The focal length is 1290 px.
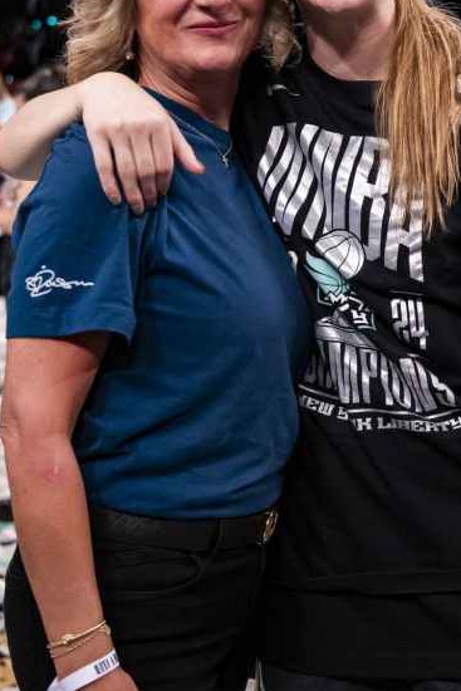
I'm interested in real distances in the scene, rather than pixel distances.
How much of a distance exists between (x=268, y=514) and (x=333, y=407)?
15 centimetres

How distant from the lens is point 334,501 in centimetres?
157

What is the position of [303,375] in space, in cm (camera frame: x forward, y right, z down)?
(161, 9, 4)

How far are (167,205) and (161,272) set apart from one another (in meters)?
0.08

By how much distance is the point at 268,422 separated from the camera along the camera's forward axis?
1.50 metres

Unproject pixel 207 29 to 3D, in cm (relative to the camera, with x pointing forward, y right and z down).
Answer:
(154, -3, -38)

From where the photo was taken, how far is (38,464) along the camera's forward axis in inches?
55.6

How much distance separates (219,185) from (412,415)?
1.19ft

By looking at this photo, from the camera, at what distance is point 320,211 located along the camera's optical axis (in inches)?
61.6

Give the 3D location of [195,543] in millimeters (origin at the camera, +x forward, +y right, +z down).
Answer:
(1466, -40, 223)

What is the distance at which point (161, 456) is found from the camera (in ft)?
4.78

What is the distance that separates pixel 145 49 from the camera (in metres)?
1.61

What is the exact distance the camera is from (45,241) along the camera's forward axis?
1405 mm

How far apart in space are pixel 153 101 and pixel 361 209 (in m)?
0.28

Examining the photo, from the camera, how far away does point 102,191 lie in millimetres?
1422

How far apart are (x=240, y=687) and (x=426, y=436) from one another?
43cm

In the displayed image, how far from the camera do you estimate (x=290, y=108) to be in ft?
5.32

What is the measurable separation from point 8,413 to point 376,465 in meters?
0.44
